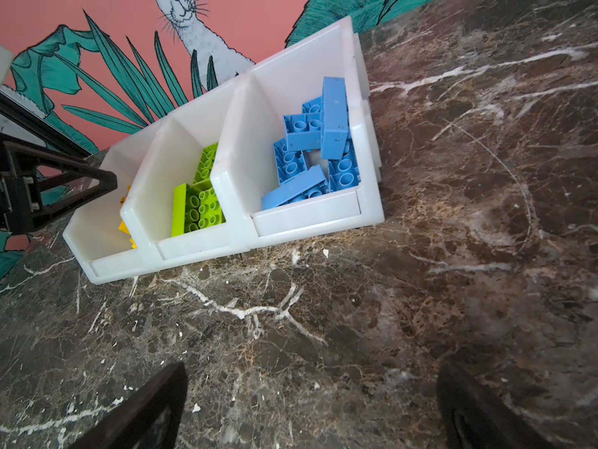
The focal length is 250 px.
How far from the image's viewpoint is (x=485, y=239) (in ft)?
0.549

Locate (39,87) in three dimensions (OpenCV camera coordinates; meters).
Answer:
(-0.570, -0.283, 0.591)

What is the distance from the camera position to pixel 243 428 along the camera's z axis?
0.185 meters

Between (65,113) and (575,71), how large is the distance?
0.915 m

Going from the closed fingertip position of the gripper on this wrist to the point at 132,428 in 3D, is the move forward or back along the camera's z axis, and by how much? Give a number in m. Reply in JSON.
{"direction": "back", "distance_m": 0.025}

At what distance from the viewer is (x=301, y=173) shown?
0.765 feet

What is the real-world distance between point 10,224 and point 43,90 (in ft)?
1.903

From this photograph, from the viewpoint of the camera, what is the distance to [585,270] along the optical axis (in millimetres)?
136

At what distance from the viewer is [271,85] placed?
28.5 cm

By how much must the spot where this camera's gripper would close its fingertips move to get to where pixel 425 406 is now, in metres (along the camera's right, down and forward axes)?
(0.071, 0.047, 0.049)

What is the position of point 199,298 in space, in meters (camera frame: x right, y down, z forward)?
(-0.104, 0.073, 0.269)

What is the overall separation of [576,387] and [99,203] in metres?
0.472

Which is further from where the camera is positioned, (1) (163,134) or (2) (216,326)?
(1) (163,134)

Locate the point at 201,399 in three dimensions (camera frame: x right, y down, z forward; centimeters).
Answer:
(-8.2, 13.9, 21.3)

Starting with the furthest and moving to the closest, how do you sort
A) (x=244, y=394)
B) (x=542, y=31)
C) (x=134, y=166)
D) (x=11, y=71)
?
(x=11, y=71)
(x=134, y=166)
(x=542, y=31)
(x=244, y=394)

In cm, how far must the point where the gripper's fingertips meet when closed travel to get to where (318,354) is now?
10.0

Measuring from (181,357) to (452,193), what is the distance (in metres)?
0.278

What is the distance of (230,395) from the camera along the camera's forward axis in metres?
0.202

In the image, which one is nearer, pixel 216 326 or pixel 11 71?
pixel 216 326

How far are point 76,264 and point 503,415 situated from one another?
1.894 ft

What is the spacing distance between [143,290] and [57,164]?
6.14 inches

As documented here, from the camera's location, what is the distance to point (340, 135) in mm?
201

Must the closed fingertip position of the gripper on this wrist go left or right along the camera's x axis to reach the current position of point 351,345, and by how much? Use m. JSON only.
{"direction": "right", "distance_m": 0.035}

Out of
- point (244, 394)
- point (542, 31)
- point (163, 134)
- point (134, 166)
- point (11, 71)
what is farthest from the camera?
point (11, 71)

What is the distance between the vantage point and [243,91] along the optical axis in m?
0.262

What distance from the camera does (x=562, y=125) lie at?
17.9 cm
